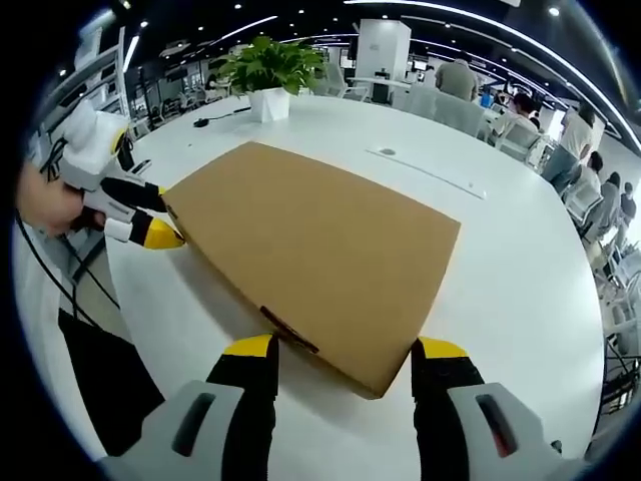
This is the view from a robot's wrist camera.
Seen from the camera, the point at (504, 255) lies at a depth of 27 cm.
The camera's distance to the point at (300, 319) comes out to 11 cm.
The straight-line distance between the point at (172, 344) and the point at (300, 319) is 19 cm.
In this image, the depth of the point at (387, 138) is roughly 54 cm.
The camera is separated from the point at (474, 348) by 18 cm.
